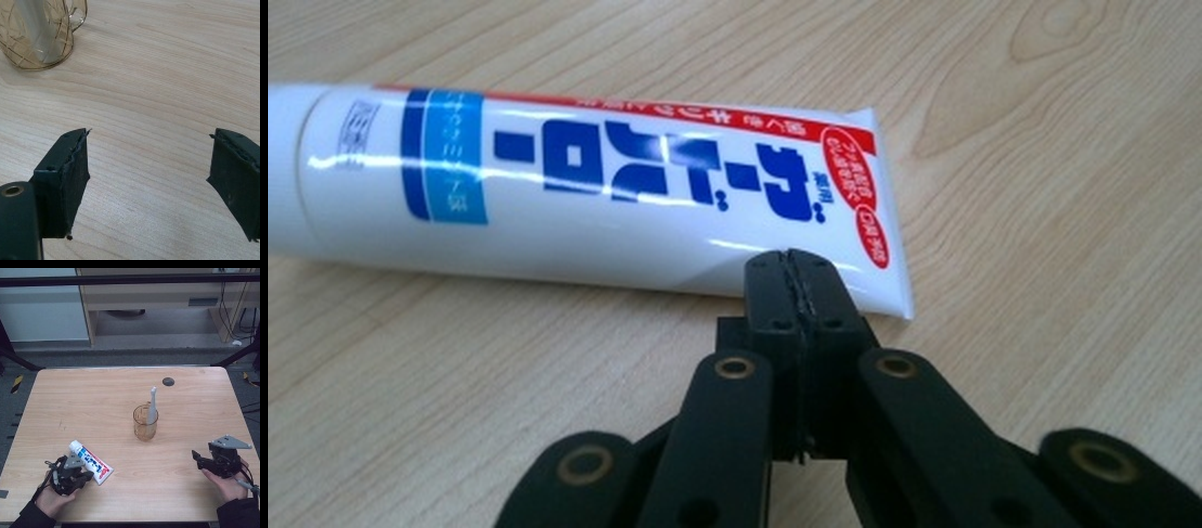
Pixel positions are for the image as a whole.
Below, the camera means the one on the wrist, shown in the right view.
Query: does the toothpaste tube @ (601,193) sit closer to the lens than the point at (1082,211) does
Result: Yep.
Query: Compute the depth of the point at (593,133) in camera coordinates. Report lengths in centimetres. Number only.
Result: 10.2
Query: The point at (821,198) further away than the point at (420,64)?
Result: Nope.
